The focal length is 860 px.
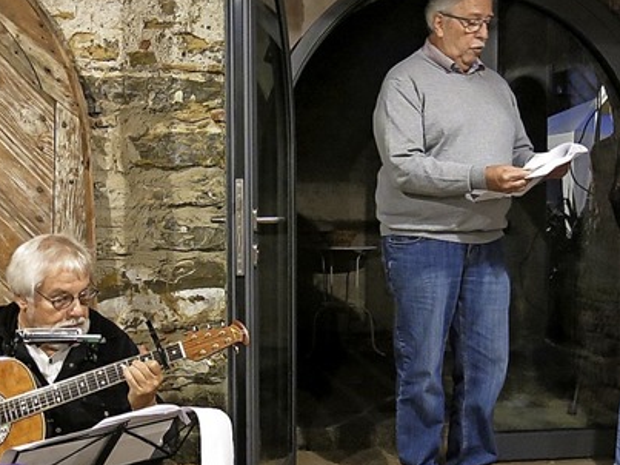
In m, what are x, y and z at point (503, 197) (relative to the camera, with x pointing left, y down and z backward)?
(-0.67, -0.12, -2.99)

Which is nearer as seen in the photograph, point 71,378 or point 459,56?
point 71,378

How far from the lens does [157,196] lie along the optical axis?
3030 mm

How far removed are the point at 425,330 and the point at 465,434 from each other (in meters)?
0.46

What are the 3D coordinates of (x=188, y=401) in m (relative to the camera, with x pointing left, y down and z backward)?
(0.44, 0.61, -3.09)

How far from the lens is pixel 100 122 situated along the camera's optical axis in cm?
300

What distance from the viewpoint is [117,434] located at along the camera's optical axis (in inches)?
83.6

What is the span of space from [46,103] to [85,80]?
0.15m

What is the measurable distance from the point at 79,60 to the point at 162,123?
35cm

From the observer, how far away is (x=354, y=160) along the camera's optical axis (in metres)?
4.08

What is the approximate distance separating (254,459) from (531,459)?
5.25ft

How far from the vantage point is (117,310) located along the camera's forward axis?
3.02 meters

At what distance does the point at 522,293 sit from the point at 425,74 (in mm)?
1475

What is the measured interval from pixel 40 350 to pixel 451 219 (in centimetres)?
137

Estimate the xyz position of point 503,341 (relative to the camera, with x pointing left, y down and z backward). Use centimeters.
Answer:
(-67, 37, -297)

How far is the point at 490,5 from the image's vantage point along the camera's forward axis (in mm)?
2921

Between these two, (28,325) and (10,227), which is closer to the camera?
(28,325)

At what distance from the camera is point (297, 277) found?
4.01 m

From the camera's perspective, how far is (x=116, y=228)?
3013mm

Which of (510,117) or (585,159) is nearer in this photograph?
(510,117)

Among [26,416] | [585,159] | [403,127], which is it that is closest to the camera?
[26,416]

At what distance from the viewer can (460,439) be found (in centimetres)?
306

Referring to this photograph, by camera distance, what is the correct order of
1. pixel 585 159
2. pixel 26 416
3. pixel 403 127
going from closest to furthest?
pixel 26 416, pixel 403 127, pixel 585 159
